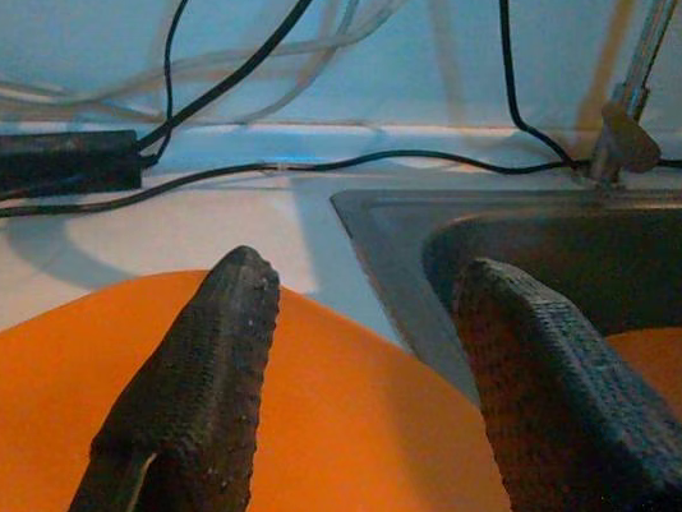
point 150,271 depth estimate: 29.4 centimetres
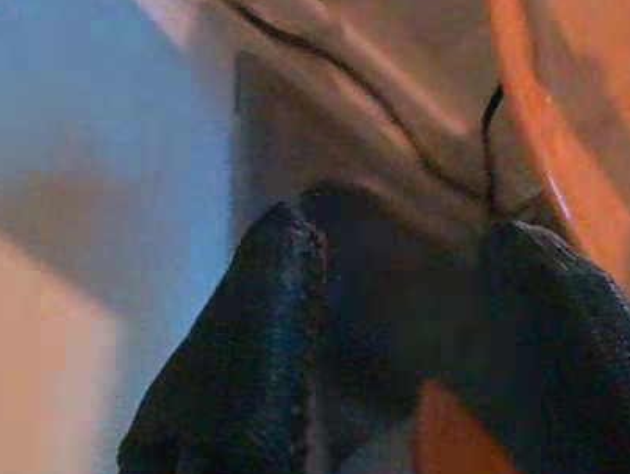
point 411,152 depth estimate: 45.4 centimetres
